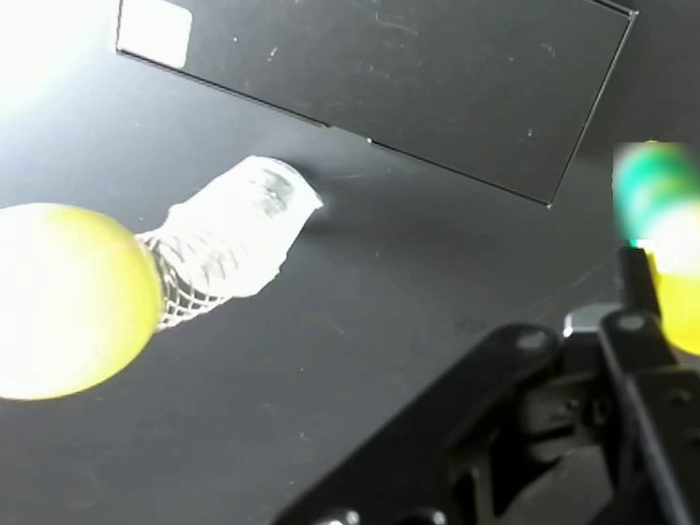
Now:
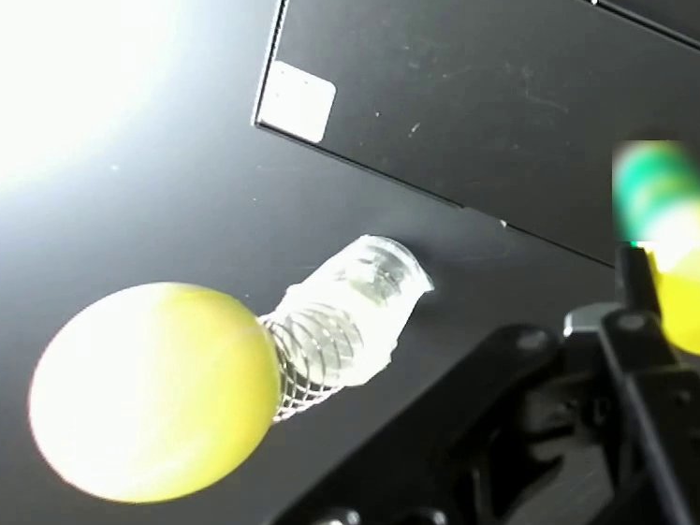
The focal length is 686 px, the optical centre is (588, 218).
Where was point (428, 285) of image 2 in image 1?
[318, 202]
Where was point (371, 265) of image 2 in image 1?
[258, 185]
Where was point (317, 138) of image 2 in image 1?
[180, 63]
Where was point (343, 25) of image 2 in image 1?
out of view
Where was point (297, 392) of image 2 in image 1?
[181, 299]
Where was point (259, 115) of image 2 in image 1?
[119, 42]
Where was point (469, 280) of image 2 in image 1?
[358, 197]
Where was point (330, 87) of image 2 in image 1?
[186, 13]
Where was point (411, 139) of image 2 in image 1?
[271, 63]
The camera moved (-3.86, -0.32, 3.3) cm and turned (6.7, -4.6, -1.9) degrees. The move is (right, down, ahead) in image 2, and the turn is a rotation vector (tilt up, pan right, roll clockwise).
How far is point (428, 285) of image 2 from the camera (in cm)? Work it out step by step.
In image 1: (318, 202)
Lens distortion: small
Without the rotation = (318, 202) rotated by (-6.7, 4.6, 1.9) degrees = (378, 274)
Parallax in x = 378 - 428 = -50 px
Pixels from centre = 378 - 588 = -210 px
Depth = (focal length × move right - pixels from centre × move ahead) / parallax = (686 × (-3.86) - (-210) × 3.3) / (-50) = (-2647.96 - (-693)) / (-50) = -1954.96 / (-50) = 39.1 cm
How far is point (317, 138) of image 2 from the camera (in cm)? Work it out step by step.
In image 1: (180, 63)
Lens distortion: small
Without the rotation = (180, 63) rotated by (-6.7, 4.6, 1.9) degrees = (262, 139)
Parallax in x = 262 - 317 = -55 px
Pixels from centre = 262 - 588 = -326 px
Depth = (focal length × move right - pixels from centre × move ahead) / parallax = (686 × (-3.86) - (-326) × 3.3) / (-55) = (-2647.96 - (-1075.8)) / (-55) = -1572.16 / (-55) = 28.6 cm
